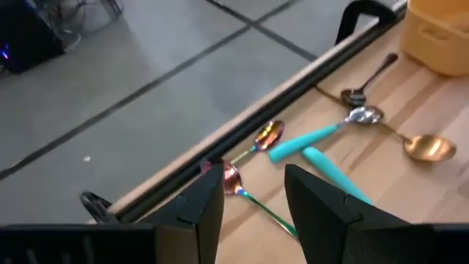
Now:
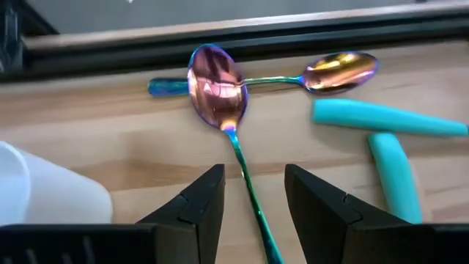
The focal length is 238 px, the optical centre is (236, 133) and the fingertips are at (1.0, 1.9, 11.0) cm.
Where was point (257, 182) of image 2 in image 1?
[268, 205]
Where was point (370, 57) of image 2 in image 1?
[277, 122]
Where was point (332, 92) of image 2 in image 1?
[273, 145]
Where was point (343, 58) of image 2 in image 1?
[267, 128]
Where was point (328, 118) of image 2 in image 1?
[279, 157]
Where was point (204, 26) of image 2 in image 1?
[199, 148]
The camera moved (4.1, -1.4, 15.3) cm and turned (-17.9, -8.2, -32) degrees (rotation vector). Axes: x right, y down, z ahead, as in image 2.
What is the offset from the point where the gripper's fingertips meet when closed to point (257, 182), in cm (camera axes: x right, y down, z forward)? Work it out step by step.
In image 1: (268, 205)
Lens distortion: small
Without the rotation = (268, 205) rotated by (17.9, 8.2, 32) degrees = (277, 148)
Shift in y = 148 - 182 = -34 px
Pixels from centre = 148 - 133 = 15 px
Depth = (focal length * move down - pixels from centre * move ahead) / shift = (238 * (-1.4) - 15 * 15.3) / (-34) = (-333.2 - 229.5) / (-34) = -562.7 / (-34) = 16.6 cm
Right of the camera = (x - centre x) * depth / focal length = (257 - 236) * 16.6 / 238 = 1.5 cm
Down from the camera = (y - centre y) * depth / focal length = (182 - 133) * 16.6 / 238 = 3.4 cm
Offset = (right, down, depth) - fingertips = (1.5, 3.4, 16.6) - (1.0, 1.9, 11.0) = (0.5, 1.5, 5.6) cm
Is that point where the fingertips would close? no
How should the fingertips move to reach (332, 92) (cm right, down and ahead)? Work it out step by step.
In image 1: (273, 145)
Lens distortion: small
Without the rotation = (273, 145) rotated by (17.9, 8.2, 32) degrees = (317, 101)
Shift in x = 317 - 332 = -15 px
Pixels from centre = 317 - 236 = 81 px
Depth = (focal length * move right - pixels from centre * move ahead) / shift = (238 * 4.1 - 81 * 15.3) / (-15) = (975.8 - 1239.3) / (-15) = -263.5 / (-15) = 17.6 cm
Right of the camera = (x - centre x) * depth / focal length = (332 - 236) * 17.6 / 238 = 7.1 cm
Down from the camera = (y - centre y) * depth / focal length = (92 - 133) * 17.6 / 238 = -3.0 cm
Offset = (right, down, depth) - fingertips = (7.1, -3.0, 17.6) - (1.0, 1.9, 11.0) = (6.1, -4.9, 6.6) cm
Is that point where the fingertips would close? no
